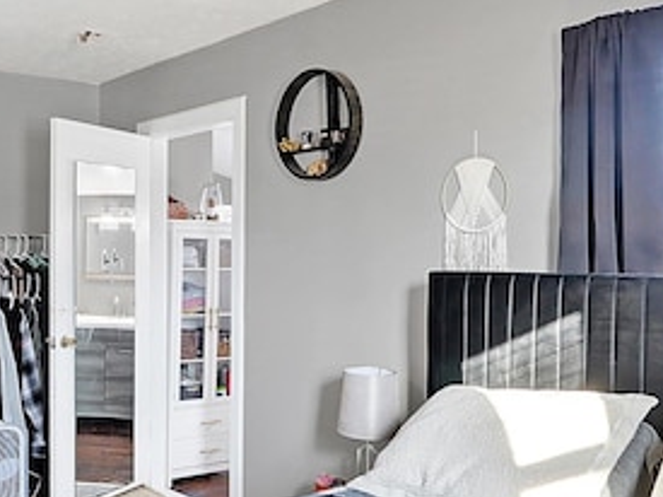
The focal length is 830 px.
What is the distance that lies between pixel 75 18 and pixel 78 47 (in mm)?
523

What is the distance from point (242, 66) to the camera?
13.0ft

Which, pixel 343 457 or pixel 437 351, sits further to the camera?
pixel 343 457

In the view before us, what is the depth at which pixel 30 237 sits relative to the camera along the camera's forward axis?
4633 mm

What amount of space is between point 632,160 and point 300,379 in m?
1.67

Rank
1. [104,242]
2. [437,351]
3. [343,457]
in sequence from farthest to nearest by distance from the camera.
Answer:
[104,242] > [343,457] > [437,351]

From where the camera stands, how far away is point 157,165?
447 cm

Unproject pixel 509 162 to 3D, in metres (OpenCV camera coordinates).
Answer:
(0.57, -0.28, 2.90)

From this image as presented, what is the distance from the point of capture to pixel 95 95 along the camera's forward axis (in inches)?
197

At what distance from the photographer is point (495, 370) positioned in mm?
2734

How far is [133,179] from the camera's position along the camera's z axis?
436cm

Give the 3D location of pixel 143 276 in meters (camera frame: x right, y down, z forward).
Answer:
(-1.02, 0.15, 4.36)

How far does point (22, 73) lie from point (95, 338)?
1.66 metres

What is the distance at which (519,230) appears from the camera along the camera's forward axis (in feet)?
9.39

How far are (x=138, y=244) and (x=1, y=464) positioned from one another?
1.36 metres

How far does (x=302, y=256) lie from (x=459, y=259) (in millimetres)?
848

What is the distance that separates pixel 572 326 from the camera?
8.49 ft

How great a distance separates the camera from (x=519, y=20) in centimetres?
290

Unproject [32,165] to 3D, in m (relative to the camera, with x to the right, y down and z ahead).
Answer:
(-1.79, -0.50, 4.73)

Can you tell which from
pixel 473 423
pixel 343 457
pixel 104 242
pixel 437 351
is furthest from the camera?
pixel 104 242

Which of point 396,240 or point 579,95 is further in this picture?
point 396,240

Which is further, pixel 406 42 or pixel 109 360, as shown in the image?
pixel 109 360

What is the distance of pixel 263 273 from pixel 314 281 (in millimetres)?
341
